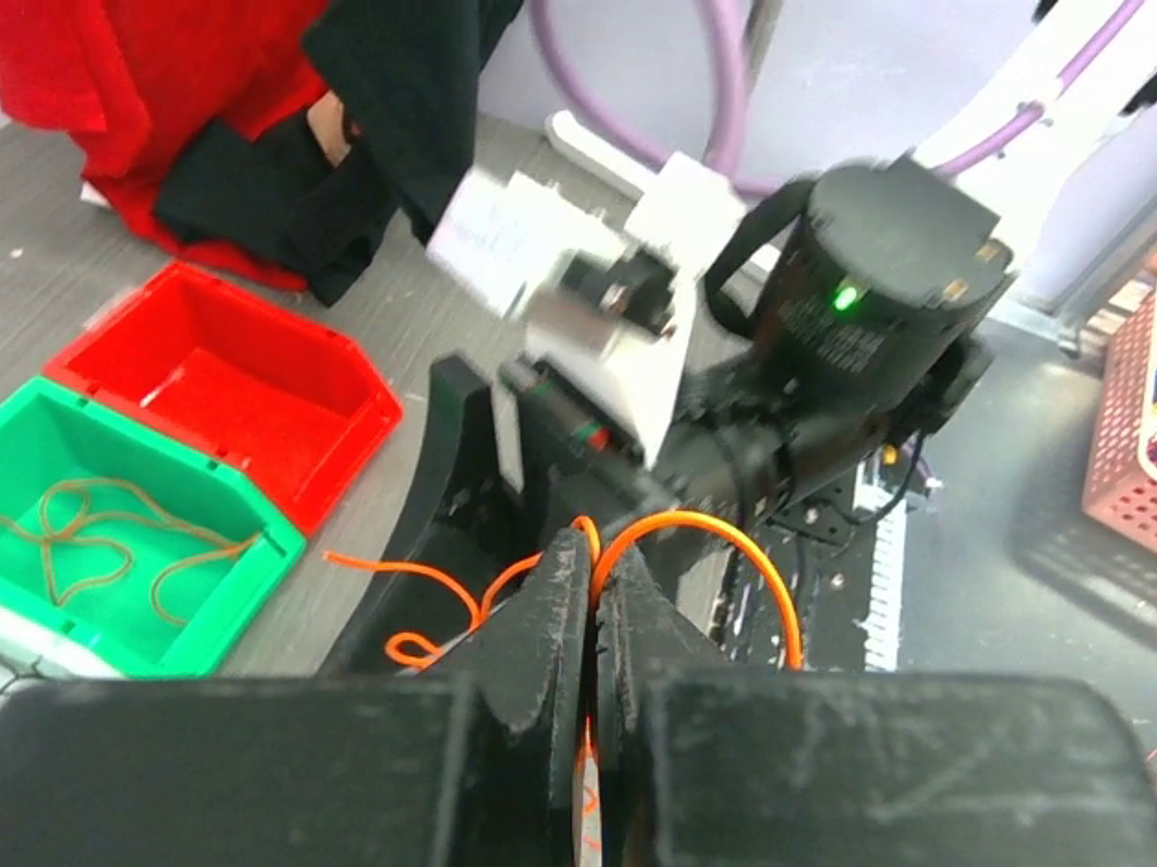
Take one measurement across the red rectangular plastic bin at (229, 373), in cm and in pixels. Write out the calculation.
Actual span ≈ 18.5 cm
Edge pixels: (116, 308), (367, 460)
Apparent span = √((367 - 116)² + (460 - 308)²) = 293 px
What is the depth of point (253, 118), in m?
0.68
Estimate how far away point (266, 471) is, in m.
0.55
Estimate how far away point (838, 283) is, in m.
0.21
